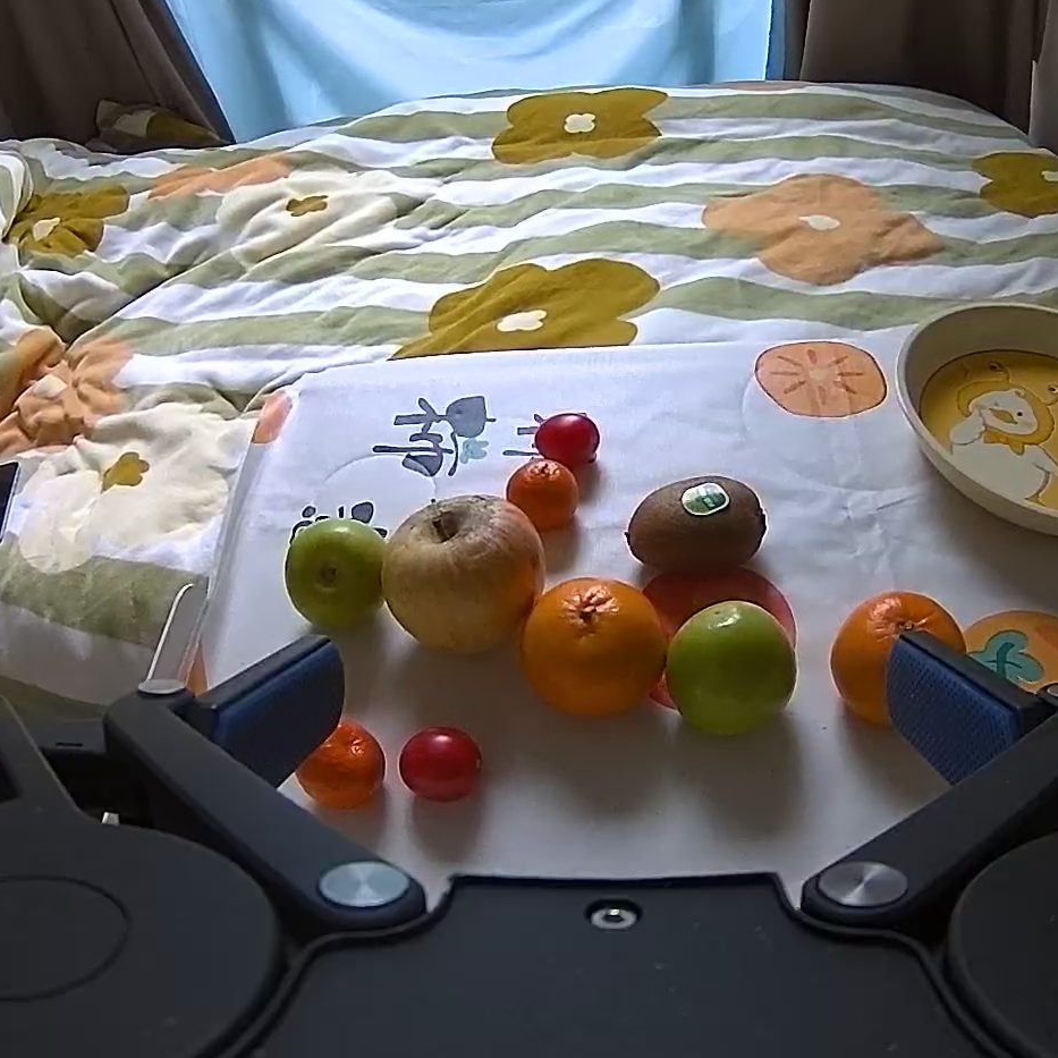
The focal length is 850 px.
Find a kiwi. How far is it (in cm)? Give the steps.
Position in the image: (695, 524)
Edge pixels: (627, 526), (766, 526)
Span in pixels = 766 - 627 = 139 px
Actual span ≈ 6.5 cm
Depth = focal length * actual span / span in pixels = 850 * 6.5 / 139 = 39.7 cm
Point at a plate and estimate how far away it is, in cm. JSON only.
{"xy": [1051, 436], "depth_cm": 45.3}
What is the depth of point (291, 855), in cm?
6.5
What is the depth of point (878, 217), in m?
1.026
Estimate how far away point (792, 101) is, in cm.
125.5
